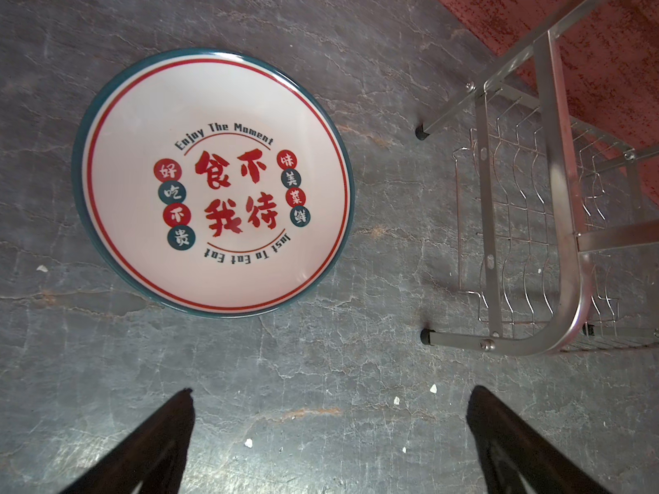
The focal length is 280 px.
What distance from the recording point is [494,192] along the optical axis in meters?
0.386

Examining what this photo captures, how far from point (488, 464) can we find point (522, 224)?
15.76 inches

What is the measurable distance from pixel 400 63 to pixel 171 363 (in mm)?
391

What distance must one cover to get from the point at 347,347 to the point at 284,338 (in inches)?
2.47

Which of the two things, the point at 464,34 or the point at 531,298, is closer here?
the point at 531,298

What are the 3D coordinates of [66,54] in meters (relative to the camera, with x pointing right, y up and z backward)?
(-0.203, 0.138, -0.214)

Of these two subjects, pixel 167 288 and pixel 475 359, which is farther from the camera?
pixel 475 359

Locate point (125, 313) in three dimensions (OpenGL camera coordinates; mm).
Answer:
(-149, -45, -205)

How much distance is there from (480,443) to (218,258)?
0.634 ft

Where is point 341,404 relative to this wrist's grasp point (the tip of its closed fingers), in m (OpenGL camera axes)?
(0.010, -0.087, -0.162)

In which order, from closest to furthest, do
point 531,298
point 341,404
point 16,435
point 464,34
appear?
point 16,435
point 341,404
point 531,298
point 464,34

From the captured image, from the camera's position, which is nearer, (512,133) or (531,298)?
(531,298)

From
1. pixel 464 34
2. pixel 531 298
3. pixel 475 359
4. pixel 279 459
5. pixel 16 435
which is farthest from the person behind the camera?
pixel 464 34

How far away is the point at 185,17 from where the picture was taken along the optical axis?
0.254 m

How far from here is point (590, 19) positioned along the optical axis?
382 millimetres

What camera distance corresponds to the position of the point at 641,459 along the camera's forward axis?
1.406 feet

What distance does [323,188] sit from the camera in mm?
257

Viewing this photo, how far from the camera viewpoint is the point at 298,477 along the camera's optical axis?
0.234m

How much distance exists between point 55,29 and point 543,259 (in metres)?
0.585

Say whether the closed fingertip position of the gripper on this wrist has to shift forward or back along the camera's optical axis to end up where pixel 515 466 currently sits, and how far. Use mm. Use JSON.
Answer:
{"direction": "back", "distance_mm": 23}

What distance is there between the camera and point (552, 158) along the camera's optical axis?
0.194 meters

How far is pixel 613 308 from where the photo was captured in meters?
0.459

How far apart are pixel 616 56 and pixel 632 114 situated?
0.124m

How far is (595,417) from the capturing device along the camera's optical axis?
0.401 metres

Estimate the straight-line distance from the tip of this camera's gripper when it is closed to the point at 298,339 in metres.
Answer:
0.160

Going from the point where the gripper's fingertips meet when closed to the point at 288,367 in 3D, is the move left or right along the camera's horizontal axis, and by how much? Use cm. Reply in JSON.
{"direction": "left", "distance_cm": 3.6}

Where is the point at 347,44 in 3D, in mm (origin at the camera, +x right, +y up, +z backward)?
(20, 220, -321)
